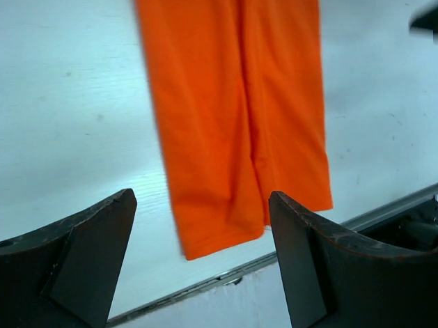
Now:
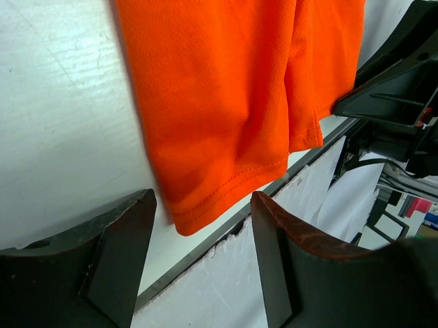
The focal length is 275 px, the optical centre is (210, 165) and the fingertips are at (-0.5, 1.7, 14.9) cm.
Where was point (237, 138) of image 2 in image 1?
[225, 209]
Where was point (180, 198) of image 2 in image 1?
[187, 236]
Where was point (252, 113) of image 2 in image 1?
[233, 196]
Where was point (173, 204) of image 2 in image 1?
[183, 239]
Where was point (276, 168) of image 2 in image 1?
[252, 232]
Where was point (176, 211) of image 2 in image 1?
[186, 244]
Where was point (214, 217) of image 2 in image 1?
[211, 252]
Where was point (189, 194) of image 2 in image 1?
[192, 234]
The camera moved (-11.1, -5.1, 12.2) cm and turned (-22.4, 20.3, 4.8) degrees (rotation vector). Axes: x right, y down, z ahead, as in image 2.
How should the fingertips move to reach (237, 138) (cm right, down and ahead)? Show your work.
Match in image 1: (225, 209)
Lens distortion: small
Without the rotation = (225, 209) rotated by (22.4, -20.3, -4.8) degrees = (122, 101)
Parallax in x = 122 - 237 = -115 px
Pixels from centre = 122 - 210 = -88 px
Depth = (focal length · move right - pixels from centre · move ahead) / parallax = (275 · (-11.1) - (-88) · 12.2) / (-115) = (-3052.5 - (-1073.6)) / (-115) = -1978.9 / (-115) = 17.2 cm
Right of the camera = (x - centre x) · depth / focal length = (237 - 210) · 17.2 / 275 = 1.7 cm
Down from the camera = (y - centre y) · depth / focal length = (138 - 165) · 17.2 / 275 = -1.7 cm
From the fingertips = (right, down, depth) - fingertips = (1.7, -1.7, 17.2) - (-0.5, 1.7, 14.9) = (2.2, -3.4, 2.3) cm
If I closed now, would that point be between the fingertips? no
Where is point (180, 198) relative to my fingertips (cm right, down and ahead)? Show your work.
Match in image 1: (187, 236)
Lens distortion: small
Without the rotation = (187, 236) rotated by (22.4, -20.3, -4.8) degrees = (84, 133)
Parallax in x = 84 - 180 = -96 px
Pixels from centre = 84 - 210 = -126 px
Depth = (focal length · move right - pixels from centre · move ahead) / parallax = (275 · (-11.1) - (-126) · 12.2) / (-96) = (-3052.5 - (-1537.2)) / (-96) = -1515.3 / (-96) = 15.8 cm
Right of the camera = (x - centre x) · depth / focal length = (180 - 210) · 15.8 / 275 = -1.7 cm
Down from the camera = (y - centre y) · depth / focal length = (198 - 165) · 15.8 / 275 = 1.9 cm
From the fingertips = (right, down, depth) - fingertips = (-1.7, 1.9, 15.8) - (-0.5, 1.7, 14.9) = (-1.2, 0.2, 0.9) cm
If I closed now, would that point be between the fingertips? yes
